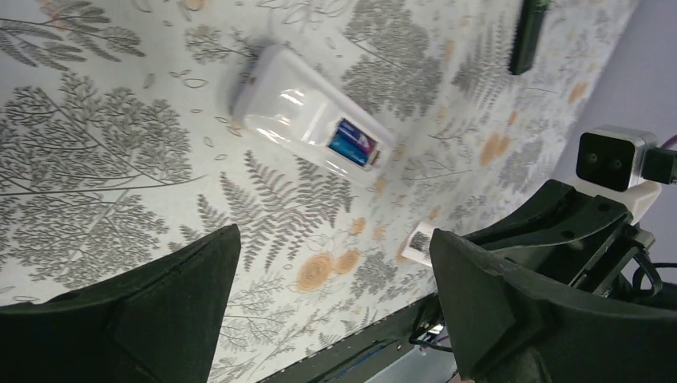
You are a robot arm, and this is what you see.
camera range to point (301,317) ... 321 millimeters
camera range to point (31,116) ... 133 millimeters
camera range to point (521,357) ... 77 millimeters
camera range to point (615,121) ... 657 millimeters
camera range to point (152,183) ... 175 millimeters
